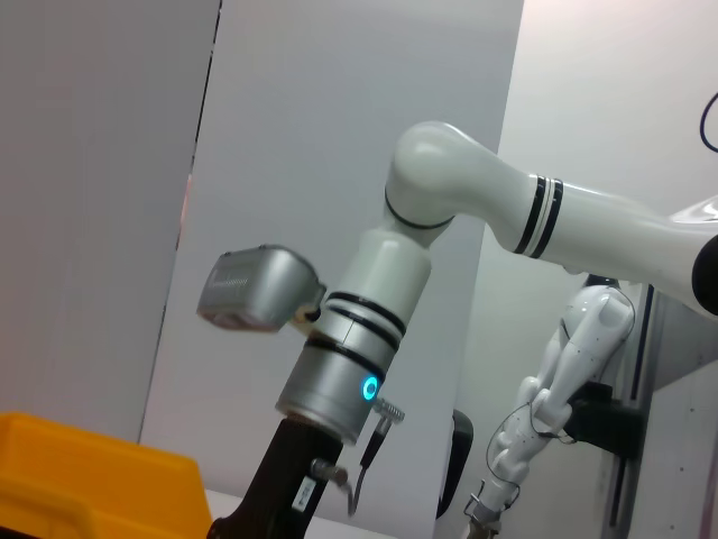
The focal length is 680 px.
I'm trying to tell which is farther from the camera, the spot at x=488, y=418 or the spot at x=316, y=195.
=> the spot at x=488, y=418
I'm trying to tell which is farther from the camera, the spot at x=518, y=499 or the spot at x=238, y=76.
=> the spot at x=518, y=499
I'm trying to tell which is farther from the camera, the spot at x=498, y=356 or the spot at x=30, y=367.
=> the spot at x=498, y=356
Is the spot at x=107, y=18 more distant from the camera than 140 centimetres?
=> no
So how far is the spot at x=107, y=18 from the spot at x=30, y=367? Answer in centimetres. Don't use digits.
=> thirty-six centimetres
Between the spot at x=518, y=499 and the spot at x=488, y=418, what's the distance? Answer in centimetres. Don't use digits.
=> thirty centimetres
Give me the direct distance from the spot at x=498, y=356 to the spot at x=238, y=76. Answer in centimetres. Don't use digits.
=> one hundred eighty-five centimetres
